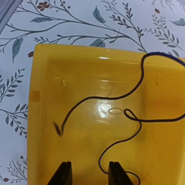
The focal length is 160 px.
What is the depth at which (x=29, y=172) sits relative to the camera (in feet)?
0.303

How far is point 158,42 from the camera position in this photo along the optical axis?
18.5 cm

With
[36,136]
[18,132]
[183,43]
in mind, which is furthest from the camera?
[183,43]

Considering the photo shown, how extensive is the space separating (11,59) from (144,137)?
0.185 m

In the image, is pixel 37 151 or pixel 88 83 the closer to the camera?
pixel 37 151

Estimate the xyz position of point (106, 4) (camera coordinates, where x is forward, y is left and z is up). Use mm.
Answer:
(184, -19, 115)

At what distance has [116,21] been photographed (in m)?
0.183

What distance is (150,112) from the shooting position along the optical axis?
17.0cm

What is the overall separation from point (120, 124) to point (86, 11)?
14.5 cm

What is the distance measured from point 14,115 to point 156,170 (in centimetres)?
16.6

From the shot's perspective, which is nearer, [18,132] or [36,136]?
[36,136]

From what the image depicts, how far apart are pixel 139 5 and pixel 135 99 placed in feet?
0.423

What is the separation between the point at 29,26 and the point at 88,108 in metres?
0.125

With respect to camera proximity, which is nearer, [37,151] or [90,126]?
[37,151]

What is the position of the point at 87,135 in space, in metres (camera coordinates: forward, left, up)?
(0.169, 0.005, -0.047)

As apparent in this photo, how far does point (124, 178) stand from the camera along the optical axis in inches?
2.87

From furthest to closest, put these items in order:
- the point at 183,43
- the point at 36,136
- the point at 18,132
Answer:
the point at 183,43 → the point at 18,132 → the point at 36,136

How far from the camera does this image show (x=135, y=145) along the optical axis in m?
0.172

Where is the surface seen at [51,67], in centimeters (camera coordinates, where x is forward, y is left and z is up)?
(10.1, 2.7, 1.6)

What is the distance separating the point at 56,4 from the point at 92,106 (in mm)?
138

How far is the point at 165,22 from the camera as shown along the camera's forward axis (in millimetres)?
188

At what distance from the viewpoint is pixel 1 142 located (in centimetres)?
16.5

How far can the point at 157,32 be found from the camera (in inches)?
7.32
